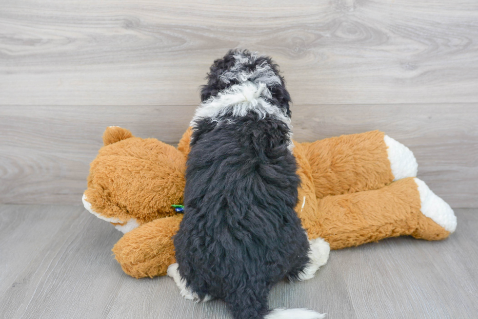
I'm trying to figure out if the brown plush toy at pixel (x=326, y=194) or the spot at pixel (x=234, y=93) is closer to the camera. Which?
The spot at pixel (x=234, y=93)
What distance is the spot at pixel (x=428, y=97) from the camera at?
36.5 inches
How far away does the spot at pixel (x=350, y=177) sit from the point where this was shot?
35.3 inches
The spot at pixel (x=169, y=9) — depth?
35.3 inches
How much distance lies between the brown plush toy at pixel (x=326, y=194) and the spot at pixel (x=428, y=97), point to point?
10.4 inches
